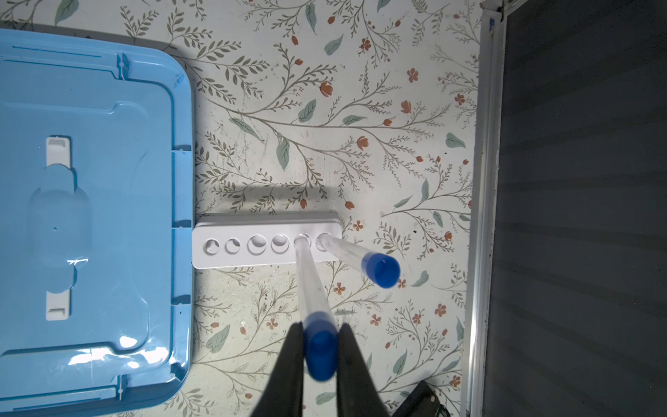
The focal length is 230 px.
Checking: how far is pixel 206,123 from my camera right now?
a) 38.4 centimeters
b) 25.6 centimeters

b

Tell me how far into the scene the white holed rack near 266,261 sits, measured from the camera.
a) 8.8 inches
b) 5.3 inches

a

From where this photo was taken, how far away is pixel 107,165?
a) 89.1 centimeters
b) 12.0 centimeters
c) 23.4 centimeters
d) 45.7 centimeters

c

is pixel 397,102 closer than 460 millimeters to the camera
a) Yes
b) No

a

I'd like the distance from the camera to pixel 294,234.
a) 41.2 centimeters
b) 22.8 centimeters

b

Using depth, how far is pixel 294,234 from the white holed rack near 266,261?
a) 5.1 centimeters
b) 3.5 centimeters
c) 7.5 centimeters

b

